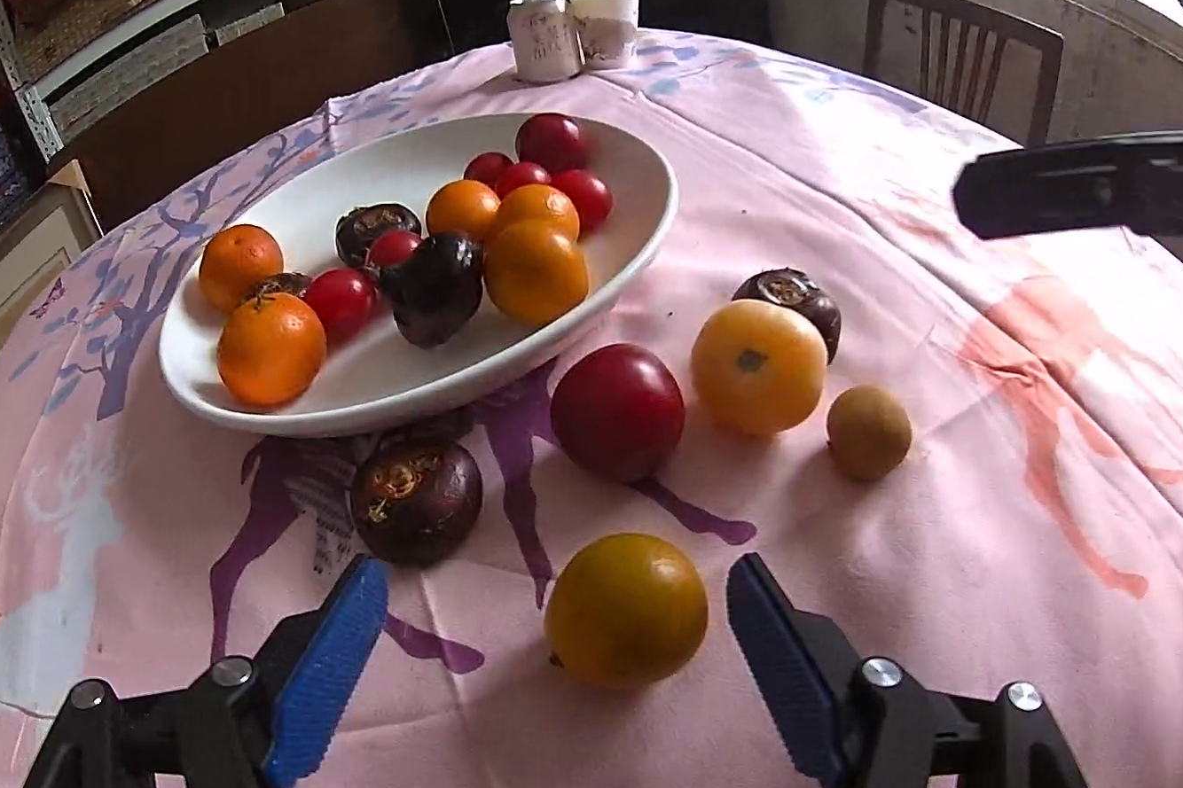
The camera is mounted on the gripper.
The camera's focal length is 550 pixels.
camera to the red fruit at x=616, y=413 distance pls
Measured from the camera, the red fruit at x=616, y=413 is 14.6 centimetres away.
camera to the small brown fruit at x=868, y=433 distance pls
Measured from the camera, the small brown fruit at x=868, y=433 is 13.9 centimetres away.
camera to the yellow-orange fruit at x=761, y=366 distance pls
Measured from the camera, the yellow-orange fruit at x=761, y=366 is 15.0 centimetres away.
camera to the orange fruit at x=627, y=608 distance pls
Measured from the camera, the orange fruit at x=627, y=608 is 10.9 centimetres away.
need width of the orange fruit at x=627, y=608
Edge to edge, the orange fruit at x=627, y=608 spans 3.7 centimetres.
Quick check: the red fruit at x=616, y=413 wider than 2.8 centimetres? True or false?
True
